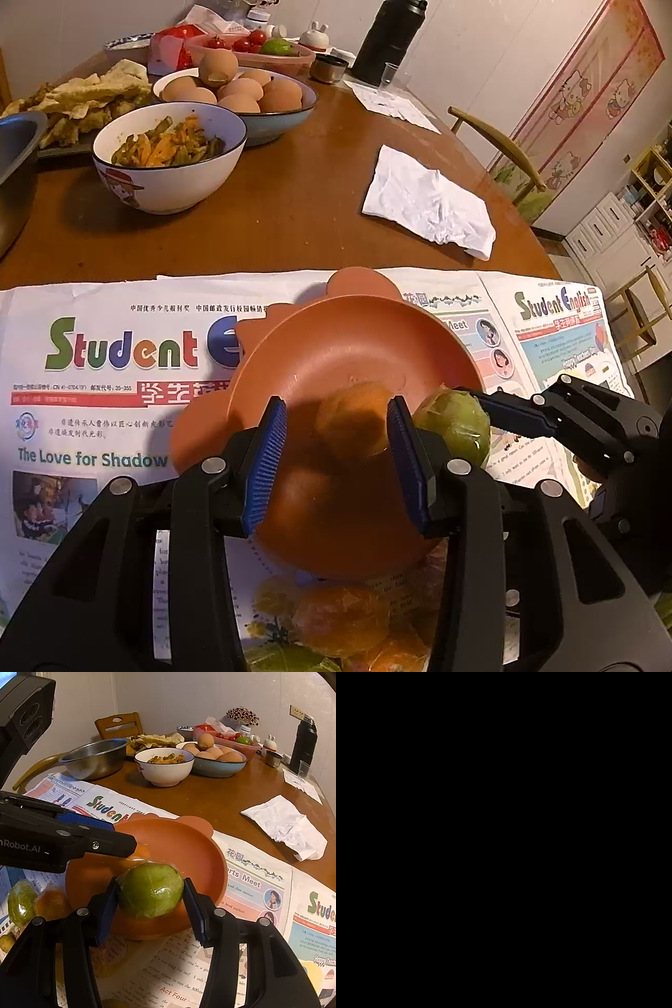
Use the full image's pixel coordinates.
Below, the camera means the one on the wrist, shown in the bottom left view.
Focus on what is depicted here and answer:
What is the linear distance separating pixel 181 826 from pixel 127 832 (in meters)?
0.066

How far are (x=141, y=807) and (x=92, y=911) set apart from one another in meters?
0.189

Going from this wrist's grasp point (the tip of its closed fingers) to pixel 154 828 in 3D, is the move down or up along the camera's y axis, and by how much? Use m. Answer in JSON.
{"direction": "up", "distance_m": 0.052}

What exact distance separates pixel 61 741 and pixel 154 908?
3.937ft

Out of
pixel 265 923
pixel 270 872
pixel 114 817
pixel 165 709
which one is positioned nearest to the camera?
pixel 265 923

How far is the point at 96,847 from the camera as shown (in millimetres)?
93

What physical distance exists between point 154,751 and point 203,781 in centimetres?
12.6

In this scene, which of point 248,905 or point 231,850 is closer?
point 248,905

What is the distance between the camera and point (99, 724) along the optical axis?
2.507 ft

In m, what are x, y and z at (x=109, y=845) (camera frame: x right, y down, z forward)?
(-0.039, 0.003, 0.101)

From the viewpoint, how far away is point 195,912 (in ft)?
0.269

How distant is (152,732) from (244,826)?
120.3 cm

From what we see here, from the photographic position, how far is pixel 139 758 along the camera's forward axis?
0.289 metres

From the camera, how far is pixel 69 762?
26.3 centimetres

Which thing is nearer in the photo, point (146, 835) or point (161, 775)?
point (146, 835)

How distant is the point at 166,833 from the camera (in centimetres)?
18.8

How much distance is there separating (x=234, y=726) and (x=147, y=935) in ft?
3.700

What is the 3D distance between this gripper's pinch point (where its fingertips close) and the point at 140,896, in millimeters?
34

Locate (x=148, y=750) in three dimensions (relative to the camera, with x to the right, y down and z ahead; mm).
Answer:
(-39, -195, 304)

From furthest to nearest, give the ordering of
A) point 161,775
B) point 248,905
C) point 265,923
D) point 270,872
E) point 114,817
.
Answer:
point 161,775, point 114,817, point 270,872, point 248,905, point 265,923

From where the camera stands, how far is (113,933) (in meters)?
0.102

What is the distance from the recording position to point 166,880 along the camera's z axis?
0.102m

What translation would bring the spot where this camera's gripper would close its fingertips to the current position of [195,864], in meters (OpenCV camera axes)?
(0.042, -0.013, 0.039)

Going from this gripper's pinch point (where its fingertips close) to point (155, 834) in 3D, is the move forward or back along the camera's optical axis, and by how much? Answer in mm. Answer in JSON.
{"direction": "forward", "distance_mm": 63}

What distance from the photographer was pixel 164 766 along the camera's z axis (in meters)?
0.241

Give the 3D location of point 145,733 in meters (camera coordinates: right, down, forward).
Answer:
(-0.165, -0.879, 1.091)

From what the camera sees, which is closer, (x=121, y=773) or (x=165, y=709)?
(x=121, y=773)
